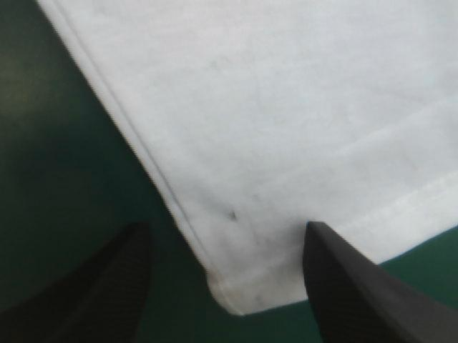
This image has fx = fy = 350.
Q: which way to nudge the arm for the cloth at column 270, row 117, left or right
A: Right.
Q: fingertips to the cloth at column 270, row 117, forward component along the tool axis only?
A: 0.5 centimetres.
